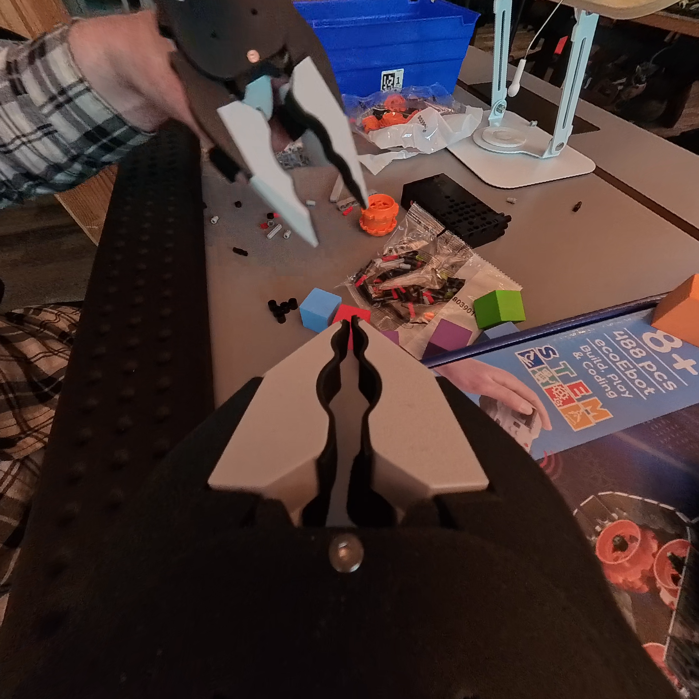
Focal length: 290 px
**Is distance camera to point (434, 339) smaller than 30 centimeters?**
Yes.

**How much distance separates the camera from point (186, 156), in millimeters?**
377 millimeters or so.

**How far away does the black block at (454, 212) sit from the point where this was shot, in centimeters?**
Its depth is about 30.7 centimeters.

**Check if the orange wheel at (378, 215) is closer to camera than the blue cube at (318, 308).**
No.

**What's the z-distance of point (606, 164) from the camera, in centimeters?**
That's 40.6 centimeters.

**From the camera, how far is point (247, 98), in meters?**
Roughly 0.208 meters from the viewpoint.

